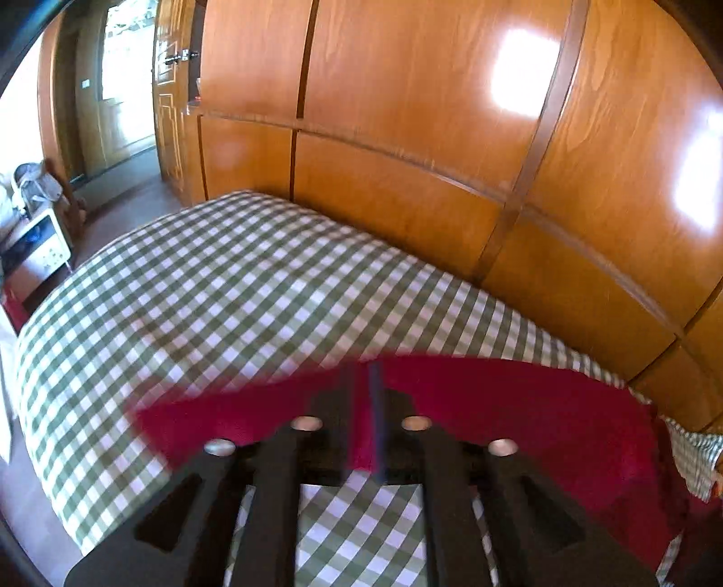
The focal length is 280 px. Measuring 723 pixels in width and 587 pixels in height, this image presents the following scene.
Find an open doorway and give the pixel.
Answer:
(127, 90)

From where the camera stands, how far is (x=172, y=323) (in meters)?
0.278

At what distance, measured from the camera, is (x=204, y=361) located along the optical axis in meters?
0.260

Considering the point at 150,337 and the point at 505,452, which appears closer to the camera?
the point at 505,452

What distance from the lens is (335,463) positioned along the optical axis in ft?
0.219

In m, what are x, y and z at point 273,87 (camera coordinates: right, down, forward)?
(-0.182, -0.448, 0.435)

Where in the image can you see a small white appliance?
[40, 244]

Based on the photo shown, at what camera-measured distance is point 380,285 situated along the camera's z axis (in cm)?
36.8

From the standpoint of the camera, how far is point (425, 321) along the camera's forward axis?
34.3 centimetres

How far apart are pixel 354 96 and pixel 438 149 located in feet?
0.559

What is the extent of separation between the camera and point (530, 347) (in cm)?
32.9

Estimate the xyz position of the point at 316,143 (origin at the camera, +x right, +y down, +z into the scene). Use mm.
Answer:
(-83, -303, 471)

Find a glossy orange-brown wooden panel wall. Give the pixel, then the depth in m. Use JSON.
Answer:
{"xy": [406, 136], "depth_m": 0.380}

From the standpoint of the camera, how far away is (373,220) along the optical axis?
51.1 centimetres

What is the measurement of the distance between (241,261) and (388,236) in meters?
0.274

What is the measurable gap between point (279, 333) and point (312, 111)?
416 millimetres

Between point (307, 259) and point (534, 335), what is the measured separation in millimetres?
341

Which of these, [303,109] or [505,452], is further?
[303,109]

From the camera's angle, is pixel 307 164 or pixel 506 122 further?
pixel 307 164

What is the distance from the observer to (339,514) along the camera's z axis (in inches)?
7.44
